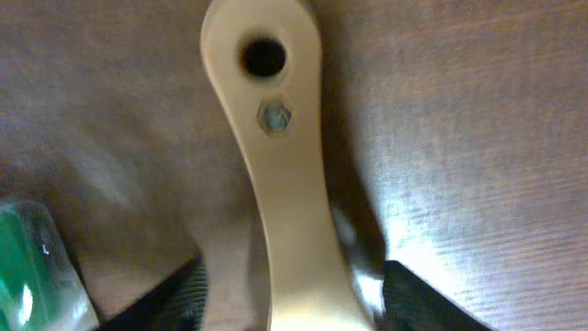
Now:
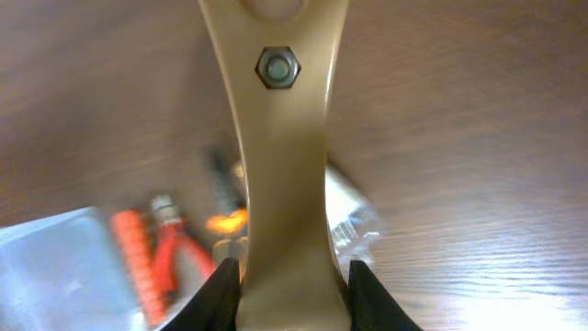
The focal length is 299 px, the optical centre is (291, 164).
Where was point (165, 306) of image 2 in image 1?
out of view
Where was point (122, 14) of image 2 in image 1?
out of view
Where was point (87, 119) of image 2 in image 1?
out of view
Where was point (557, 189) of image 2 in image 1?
[539, 235]
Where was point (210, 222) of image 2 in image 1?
out of view
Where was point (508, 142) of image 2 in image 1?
[472, 134]
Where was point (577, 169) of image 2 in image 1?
[582, 197]
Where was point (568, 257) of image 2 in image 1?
out of view
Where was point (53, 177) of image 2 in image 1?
out of view
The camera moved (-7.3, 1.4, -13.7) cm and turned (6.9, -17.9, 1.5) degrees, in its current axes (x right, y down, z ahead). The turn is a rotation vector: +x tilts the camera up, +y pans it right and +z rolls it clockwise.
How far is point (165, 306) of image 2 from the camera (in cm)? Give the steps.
Same point in image 1: out of view, so can't triangulate
Depth ≈ 31.7 cm
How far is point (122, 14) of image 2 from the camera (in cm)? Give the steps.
Same point in image 1: out of view, so can't triangulate
Depth ≈ 26.5 cm
